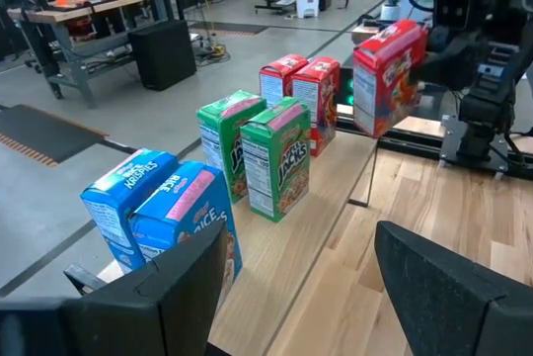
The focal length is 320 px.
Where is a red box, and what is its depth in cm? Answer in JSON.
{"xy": [317, 78], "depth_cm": 41.2}
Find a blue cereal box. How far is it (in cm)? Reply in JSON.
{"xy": [121, 189], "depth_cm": 24.4}
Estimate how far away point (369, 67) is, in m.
0.34
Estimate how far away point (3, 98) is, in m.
3.47
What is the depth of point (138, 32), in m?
3.16
